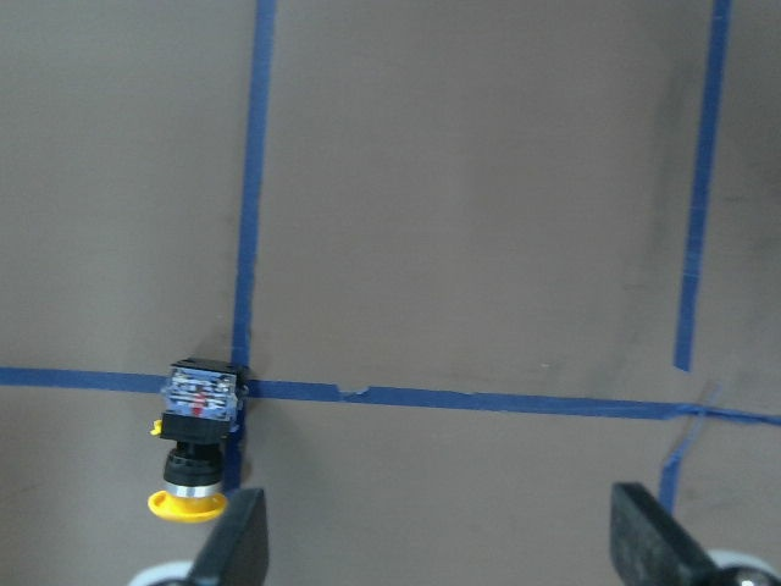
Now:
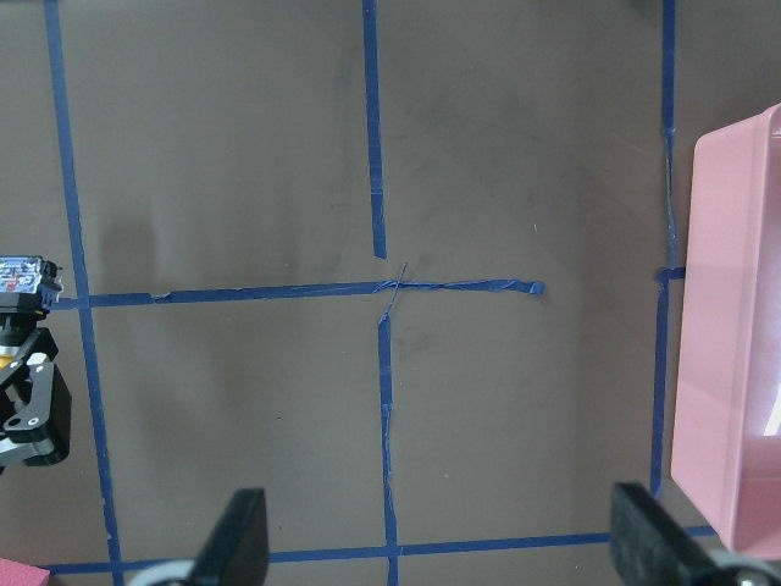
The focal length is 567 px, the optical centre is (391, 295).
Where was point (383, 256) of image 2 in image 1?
[686, 368]
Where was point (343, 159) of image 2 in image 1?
[650, 222]
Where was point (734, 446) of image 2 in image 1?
out of view
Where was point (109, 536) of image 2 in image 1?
out of view
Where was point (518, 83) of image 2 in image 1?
out of view
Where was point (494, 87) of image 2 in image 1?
out of view
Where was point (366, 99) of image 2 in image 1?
[697, 140]
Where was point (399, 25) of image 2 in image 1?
[759, 40]
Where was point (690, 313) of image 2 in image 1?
out of view
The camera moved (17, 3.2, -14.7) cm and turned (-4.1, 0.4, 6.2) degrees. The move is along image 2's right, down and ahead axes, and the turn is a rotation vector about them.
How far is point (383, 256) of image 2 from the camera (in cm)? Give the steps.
In image 1: (686, 368)
Lens distortion: small
Without the rotation = (686, 368) rotated by (4.1, -0.4, -6.2) degrees = (684, 295)
Parallax in x = 684 - 383 = 301 px
Pixels from centre = 684 - 391 = 293 px
Depth = (focal length * move right - pixels from centre * move ahead) / parallax = (567 * 17 - 293 * (-14.7)) / 301 = (9639 - (-4307.1)) / 301 = 13946.1 / 301 = 46.3 cm
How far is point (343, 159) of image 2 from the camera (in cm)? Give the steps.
In image 1: (650, 222)
Lens distortion: small
Without the rotation = (650, 222) rotated by (4.1, -0.4, -6.2) degrees = (637, 153)
Parallax in x = 637 - 343 = 294 px
Pixels from centre = 637 - 391 = 246 px
Depth = (focal length * move right - pixels from centre * move ahead) / parallax = (567 * 17 - 246 * (-14.7)) / 294 = (9639 - (-3616.2)) / 294 = 13255.2 / 294 = 45.1 cm
